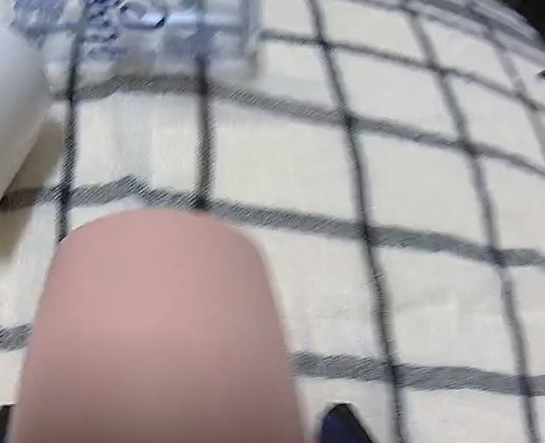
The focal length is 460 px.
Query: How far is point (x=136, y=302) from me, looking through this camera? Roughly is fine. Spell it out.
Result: Nine centimetres.
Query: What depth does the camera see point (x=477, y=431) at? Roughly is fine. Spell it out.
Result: Fourteen centimetres.
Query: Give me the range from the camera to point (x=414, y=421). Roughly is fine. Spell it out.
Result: Fourteen centimetres.
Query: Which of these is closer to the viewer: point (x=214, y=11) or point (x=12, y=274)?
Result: Point (x=12, y=274).
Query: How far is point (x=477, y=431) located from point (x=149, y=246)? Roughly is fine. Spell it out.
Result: Thirteen centimetres.
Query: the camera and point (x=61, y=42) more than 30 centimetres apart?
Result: No.
